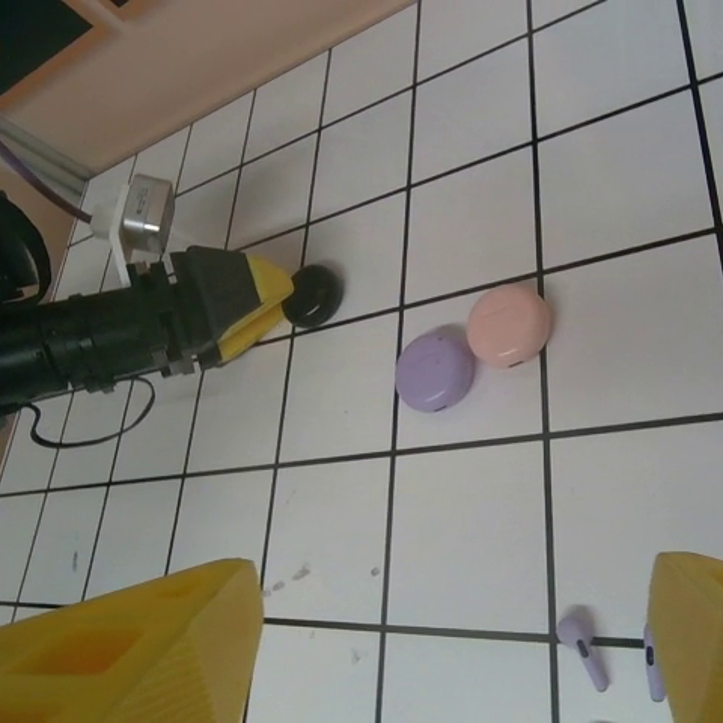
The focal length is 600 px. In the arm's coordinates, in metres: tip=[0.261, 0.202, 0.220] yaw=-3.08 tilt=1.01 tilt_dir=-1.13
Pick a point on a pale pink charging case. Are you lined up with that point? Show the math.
Pale pink charging case: at (509, 323)
Going straight down, the gripper lands at: (703, 621)
Gap right in the image ≈ -0.069 m
Gap up in the image ≈ 0.156 m
Image right, in the arm's axes = (cos(yaw), sin(yaw)) = (cos(-3.08), sin(-3.08)) = (-0.998, -0.062)
Image up, in the arm's axes = (-sin(yaw), cos(yaw)) = (0.062, -0.998)
Move = gap right * image right + gap up * image up = -0.069 * (-0.998, -0.062) + 0.156 * (0.062, -0.998) = (0.079, -0.151) m
Target = tip + move = (0.261, 0.202) + (0.079, -0.151) = (0.340, 0.051) m
Length of the move = sqrt(0.079^2 + (-0.151)^2) = 0.170 m
Lined up (within 0.02 m)? 0.170 >= 0.02, so no
